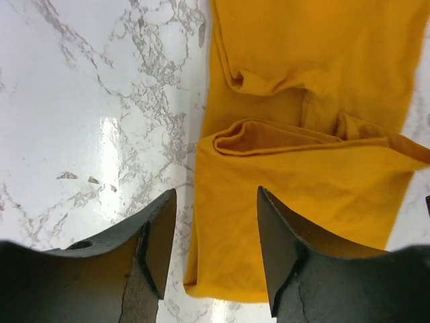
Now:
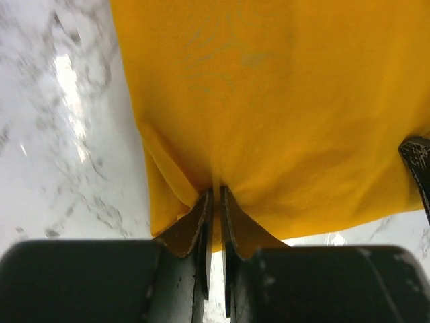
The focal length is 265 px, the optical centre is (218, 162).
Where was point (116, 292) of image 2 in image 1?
on the gripper
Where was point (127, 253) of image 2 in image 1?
on the gripper
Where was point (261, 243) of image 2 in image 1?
on the gripper
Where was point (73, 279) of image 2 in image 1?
on the gripper
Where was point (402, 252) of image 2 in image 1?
on the gripper
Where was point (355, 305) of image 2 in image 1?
on the gripper
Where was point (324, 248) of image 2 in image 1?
on the gripper
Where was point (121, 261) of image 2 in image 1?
on the gripper
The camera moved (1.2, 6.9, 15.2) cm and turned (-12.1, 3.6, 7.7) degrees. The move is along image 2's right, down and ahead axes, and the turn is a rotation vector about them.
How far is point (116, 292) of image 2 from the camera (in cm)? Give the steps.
Match in image 1: it moves with the camera, so can't triangulate
Depth by eye ≈ 3.0 cm
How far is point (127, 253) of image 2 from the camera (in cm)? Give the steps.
Match in image 1: it moves with the camera, so can't triangulate
Depth by eye ≈ 3.3 cm
